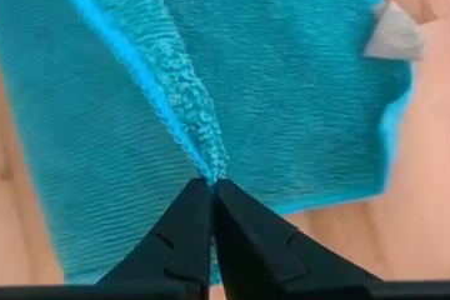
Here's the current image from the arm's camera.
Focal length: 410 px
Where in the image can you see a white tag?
(395, 31)

